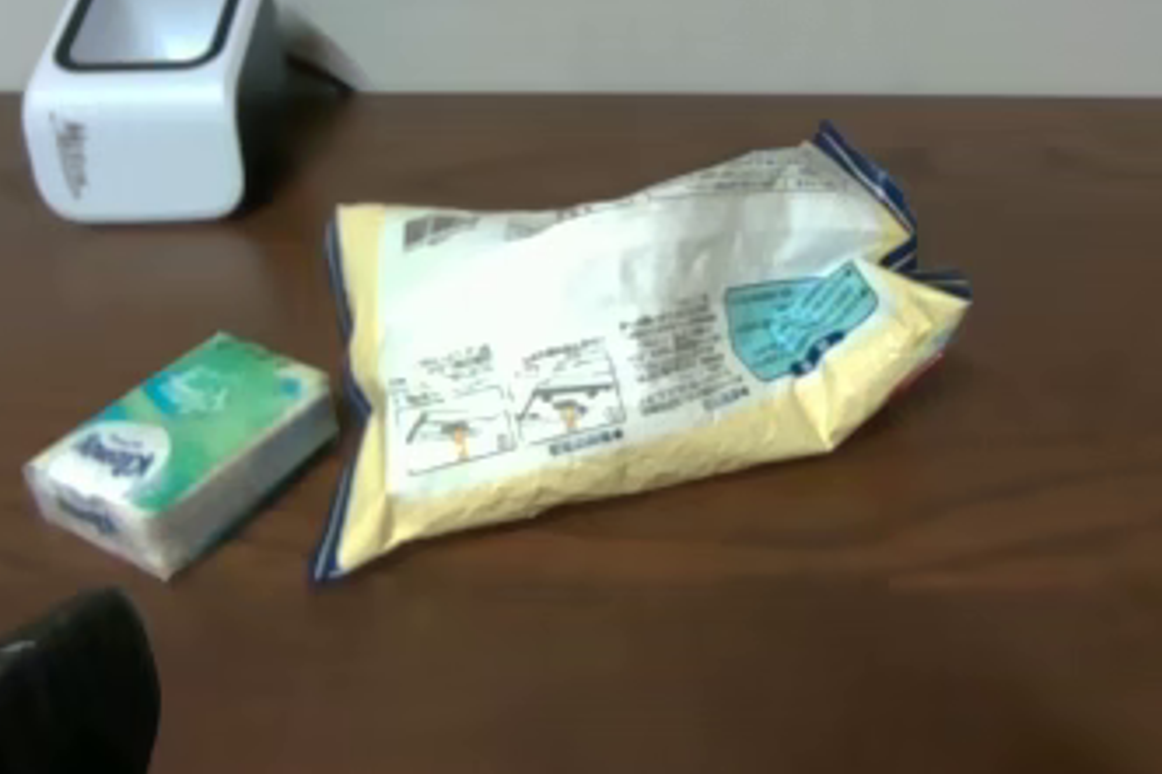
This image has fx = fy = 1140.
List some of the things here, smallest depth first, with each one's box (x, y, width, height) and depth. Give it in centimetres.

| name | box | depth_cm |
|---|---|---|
| green white tissue pack | [24, 333, 312, 245] | 31.0 |
| white yellow plastic bag | [315, 126, 655, 452] | 34.8 |

